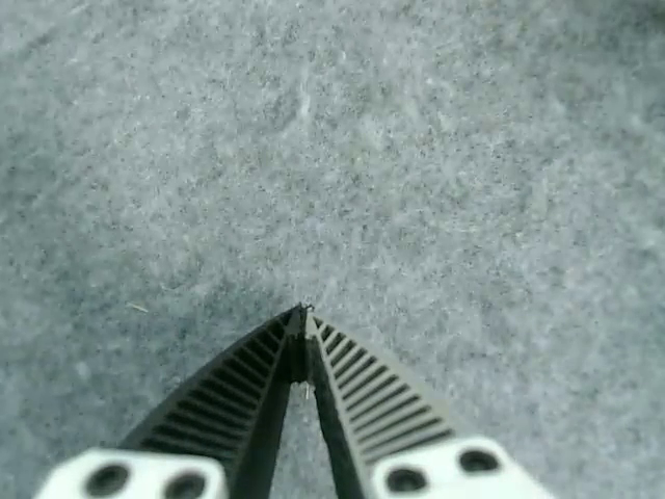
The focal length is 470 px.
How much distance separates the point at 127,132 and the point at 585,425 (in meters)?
0.162

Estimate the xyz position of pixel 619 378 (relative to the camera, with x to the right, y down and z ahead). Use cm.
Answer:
(8.0, 3.6, 13.1)

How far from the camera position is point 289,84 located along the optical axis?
5.83 inches

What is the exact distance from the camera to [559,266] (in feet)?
0.444

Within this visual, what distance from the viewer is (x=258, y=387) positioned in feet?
0.330

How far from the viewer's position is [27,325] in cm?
14.7

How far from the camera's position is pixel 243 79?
150mm

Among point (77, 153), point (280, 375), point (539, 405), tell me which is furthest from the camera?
point (77, 153)

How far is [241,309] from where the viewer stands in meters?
0.142

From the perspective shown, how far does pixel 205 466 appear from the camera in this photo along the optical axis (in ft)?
0.242

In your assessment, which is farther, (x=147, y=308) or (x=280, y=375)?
(x=147, y=308)

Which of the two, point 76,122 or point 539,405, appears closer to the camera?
point 539,405

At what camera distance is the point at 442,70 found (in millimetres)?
144

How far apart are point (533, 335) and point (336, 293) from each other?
0.057 m

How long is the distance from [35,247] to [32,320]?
2.3 centimetres

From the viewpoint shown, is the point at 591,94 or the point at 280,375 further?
the point at 591,94

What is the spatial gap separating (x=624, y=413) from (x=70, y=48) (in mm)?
204

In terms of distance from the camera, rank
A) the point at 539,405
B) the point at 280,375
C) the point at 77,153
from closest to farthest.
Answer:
1. the point at 280,375
2. the point at 539,405
3. the point at 77,153

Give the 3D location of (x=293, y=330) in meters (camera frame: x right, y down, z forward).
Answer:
(-0.010, 0.021, 0.122)

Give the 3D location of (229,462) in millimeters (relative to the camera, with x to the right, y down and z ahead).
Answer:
(-18, 36, 80)

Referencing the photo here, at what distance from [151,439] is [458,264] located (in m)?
0.093

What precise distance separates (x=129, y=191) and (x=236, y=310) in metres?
0.051

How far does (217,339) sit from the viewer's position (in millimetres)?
141
